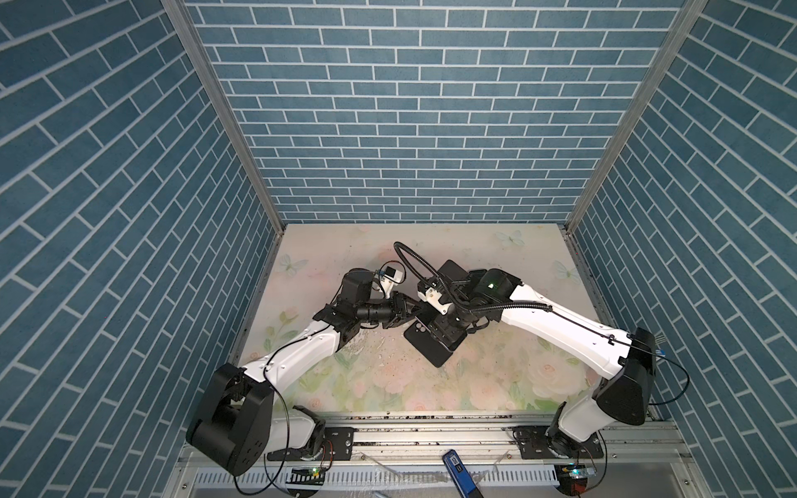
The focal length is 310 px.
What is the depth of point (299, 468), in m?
0.733
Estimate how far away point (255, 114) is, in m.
0.922
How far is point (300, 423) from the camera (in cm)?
60.1
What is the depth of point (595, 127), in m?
0.954
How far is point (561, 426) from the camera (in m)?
0.638
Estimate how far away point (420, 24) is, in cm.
74.5
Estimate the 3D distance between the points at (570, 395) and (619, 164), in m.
0.740
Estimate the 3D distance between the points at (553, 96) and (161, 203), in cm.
104.4
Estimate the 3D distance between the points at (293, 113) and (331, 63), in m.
0.195
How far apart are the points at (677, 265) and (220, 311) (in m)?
1.242
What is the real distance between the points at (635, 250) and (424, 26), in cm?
85.3
